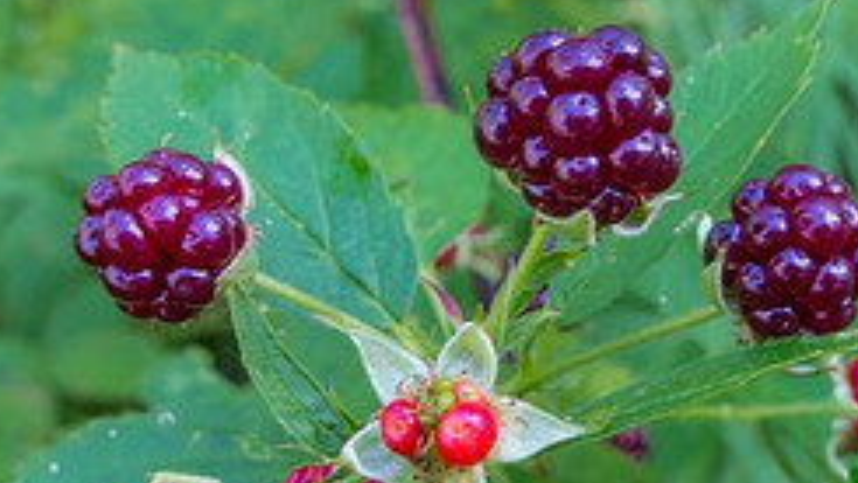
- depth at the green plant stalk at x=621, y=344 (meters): 0.201
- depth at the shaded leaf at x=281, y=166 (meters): 0.212
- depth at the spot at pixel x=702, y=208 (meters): 0.198
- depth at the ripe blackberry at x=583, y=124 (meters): 0.182
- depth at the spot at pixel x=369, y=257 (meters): 0.207
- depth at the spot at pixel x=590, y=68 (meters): 0.183
